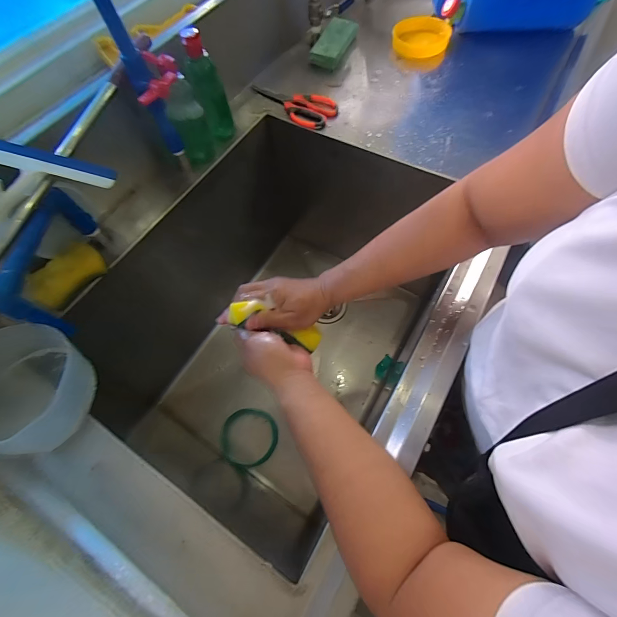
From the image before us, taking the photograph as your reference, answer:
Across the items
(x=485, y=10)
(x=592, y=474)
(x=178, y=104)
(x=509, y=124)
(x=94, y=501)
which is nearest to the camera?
(x=592, y=474)

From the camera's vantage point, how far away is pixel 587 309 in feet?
0.63

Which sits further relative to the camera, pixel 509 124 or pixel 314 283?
pixel 509 124

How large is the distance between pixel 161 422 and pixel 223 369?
0.18m

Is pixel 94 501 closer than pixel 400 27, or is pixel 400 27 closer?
pixel 94 501

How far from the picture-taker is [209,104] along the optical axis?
537 millimetres

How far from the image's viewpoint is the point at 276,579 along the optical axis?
311mm

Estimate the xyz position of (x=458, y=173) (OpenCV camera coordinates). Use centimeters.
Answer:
(25.7, -23.1, 53.4)

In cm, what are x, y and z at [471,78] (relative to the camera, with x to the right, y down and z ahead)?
(34.0, -48.2, 65.4)

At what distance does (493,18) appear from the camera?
674mm

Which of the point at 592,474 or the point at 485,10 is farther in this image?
the point at 485,10

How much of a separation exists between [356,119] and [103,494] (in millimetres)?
711

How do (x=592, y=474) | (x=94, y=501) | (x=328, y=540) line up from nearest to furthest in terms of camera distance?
(x=592, y=474), (x=328, y=540), (x=94, y=501)

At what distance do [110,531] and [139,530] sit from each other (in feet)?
0.11

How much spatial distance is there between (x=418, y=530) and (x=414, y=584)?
35mm

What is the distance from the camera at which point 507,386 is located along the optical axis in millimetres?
266

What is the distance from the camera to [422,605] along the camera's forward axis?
210 mm

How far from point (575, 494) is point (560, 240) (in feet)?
0.51

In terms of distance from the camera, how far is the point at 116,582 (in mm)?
309

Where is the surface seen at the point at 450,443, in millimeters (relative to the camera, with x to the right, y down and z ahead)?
(236, 226, 521)

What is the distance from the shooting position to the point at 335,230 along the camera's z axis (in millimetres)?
822

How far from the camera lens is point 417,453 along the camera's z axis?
13.21 inches

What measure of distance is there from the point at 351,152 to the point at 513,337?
48.8 cm
